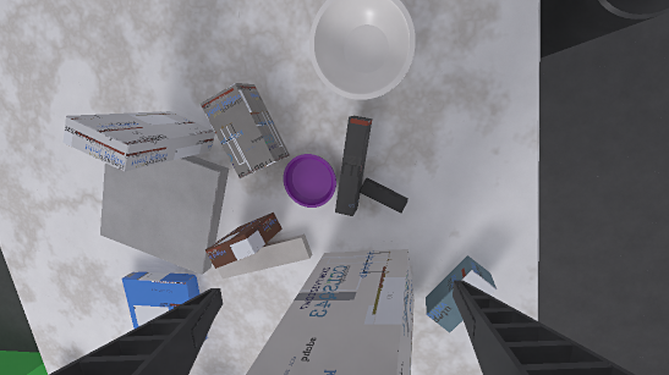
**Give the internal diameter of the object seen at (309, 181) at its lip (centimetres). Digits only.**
5.7

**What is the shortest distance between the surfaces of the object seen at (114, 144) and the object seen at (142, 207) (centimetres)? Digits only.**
1.4

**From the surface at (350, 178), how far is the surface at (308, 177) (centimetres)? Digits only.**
6.2

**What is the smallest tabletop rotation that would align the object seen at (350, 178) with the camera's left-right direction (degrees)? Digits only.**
82

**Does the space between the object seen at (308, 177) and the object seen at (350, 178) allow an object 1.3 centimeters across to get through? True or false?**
false

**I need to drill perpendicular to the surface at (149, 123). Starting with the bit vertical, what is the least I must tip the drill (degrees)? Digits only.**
90

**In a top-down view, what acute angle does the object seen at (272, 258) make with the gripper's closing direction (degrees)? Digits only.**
17

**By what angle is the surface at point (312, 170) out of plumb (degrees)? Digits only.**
90

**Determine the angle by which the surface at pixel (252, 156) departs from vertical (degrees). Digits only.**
90

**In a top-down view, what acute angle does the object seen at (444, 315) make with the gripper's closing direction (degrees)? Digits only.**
52

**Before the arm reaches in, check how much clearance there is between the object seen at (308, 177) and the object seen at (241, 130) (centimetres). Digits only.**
0.6

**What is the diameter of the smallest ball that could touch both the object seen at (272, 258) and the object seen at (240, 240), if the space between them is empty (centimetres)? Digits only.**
0.8

